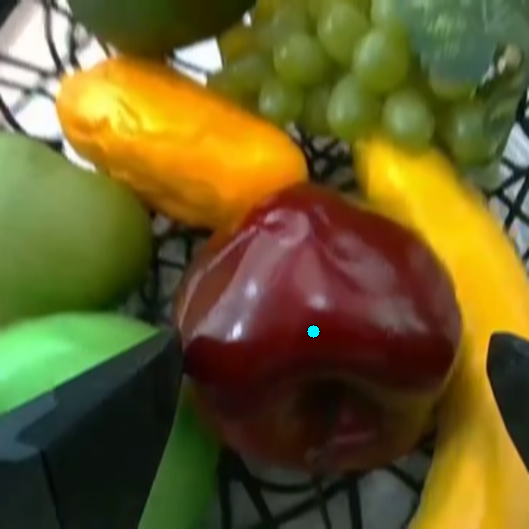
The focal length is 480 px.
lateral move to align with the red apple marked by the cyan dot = 6 mm to the left
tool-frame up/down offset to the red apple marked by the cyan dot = 10 mm up
